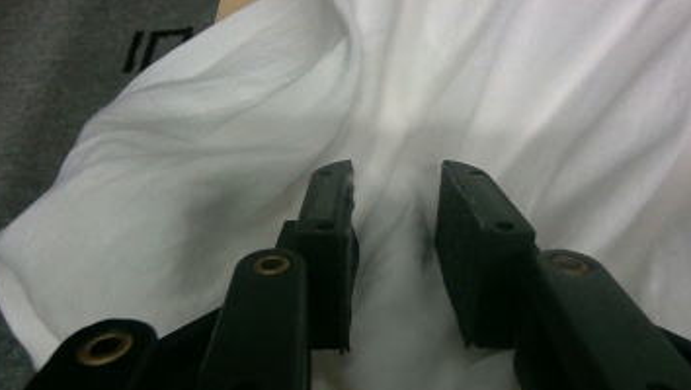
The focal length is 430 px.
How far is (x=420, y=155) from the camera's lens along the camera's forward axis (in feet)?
0.436

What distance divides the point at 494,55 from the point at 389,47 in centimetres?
3.7

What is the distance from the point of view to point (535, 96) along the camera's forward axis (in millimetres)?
137

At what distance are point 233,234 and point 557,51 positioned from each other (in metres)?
0.124

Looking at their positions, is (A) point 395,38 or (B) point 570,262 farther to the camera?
(A) point 395,38

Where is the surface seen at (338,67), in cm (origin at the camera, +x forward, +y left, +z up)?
(14.8, 0.2, 4.5)

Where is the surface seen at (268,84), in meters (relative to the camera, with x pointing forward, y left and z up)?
(0.152, 0.028, 0.040)

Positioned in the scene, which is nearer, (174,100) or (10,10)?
(174,100)

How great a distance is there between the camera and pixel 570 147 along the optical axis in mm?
127

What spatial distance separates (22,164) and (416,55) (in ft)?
3.346

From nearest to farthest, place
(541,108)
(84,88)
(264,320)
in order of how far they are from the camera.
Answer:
(264,320) → (541,108) → (84,88)

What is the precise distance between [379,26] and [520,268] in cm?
10.8

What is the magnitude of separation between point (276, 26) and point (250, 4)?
1.3 centimetres

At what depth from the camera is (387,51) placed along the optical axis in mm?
149

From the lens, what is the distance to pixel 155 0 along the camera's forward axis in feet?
3.410

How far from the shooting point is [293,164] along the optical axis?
0.442ft

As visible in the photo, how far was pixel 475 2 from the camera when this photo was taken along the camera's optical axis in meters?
0.156

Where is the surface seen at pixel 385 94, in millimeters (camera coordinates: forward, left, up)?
(144, -14, 34)

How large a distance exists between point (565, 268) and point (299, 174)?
83mm

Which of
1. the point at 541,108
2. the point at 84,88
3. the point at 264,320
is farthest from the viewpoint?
the point at 84,88

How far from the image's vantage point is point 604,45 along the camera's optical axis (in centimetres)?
14.3

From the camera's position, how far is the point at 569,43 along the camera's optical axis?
145 mm
